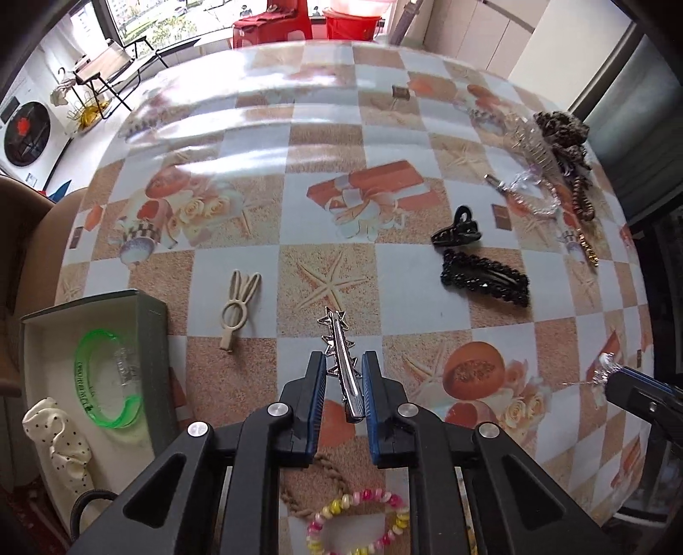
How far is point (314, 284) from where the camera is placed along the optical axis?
6.82 inches

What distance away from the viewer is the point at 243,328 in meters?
0.16

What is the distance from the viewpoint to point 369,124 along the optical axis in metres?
0.22

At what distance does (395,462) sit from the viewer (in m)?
0.07

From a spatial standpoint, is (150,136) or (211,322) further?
(150,136)

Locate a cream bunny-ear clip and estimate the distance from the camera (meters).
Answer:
(237, 305), 0.164 meters

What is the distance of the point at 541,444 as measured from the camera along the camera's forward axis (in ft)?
0.49

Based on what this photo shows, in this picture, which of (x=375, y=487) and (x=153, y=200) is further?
(x=153, y=200)

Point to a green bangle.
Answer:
(107,384)

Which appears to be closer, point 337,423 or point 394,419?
point 394,419

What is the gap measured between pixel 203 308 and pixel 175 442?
119mm

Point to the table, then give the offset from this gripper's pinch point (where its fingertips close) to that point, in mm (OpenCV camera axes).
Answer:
[265,141], offset (-72, -171, 73)

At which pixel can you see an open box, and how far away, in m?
(150,342), 0.132 m

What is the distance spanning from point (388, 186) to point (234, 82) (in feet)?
0.80

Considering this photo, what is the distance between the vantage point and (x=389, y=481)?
14.1 cm

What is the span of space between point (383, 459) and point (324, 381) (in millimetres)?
50

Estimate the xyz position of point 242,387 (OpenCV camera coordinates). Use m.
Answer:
(-0.065, 0.061, 0.153)

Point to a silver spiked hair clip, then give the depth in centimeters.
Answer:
(342,363), 12.8 centimeters

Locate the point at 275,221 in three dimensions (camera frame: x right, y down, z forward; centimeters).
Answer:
(-5.0, -5.1, 18.4)

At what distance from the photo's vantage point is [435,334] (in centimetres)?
17.0

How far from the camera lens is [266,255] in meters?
0.18

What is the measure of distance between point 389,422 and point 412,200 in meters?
0.17
